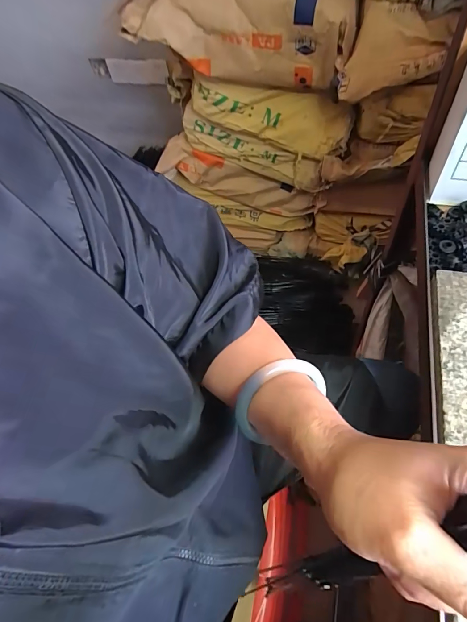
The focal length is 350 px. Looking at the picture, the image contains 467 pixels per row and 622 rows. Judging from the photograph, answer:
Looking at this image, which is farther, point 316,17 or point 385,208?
point 385,208

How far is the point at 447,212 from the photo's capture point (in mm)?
447

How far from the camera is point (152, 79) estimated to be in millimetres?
1527

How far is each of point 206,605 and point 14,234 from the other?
1.111ft

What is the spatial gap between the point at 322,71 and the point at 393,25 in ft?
0.55

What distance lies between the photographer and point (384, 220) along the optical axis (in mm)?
1167

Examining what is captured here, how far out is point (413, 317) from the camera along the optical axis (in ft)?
2.47

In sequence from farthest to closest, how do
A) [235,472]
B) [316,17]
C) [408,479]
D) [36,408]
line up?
[316,17]
[235,472]
[36,408]
[408,479]

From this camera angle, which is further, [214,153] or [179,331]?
[214,153]

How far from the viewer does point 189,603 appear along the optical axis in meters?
0.31

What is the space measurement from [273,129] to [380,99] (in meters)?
0.29

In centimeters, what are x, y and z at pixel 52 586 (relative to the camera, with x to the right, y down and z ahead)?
(-9.1, 14.2, 19.5)

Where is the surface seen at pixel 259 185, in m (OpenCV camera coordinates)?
(0.095, -0.434, 1.213)

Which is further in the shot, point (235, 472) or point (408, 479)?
point (235, 472)

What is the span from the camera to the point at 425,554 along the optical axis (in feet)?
0.41

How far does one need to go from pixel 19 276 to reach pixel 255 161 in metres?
1.06

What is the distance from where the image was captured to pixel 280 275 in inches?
52.12

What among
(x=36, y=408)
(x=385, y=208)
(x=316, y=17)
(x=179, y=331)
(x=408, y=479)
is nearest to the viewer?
(x=408, y=479)

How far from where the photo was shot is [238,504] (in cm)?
37.0

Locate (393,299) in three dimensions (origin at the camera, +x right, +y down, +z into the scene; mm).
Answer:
(359, -26, 762)

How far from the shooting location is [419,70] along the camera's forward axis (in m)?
0.73

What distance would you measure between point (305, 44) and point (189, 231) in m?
0.74

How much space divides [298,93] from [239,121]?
7.01 inches
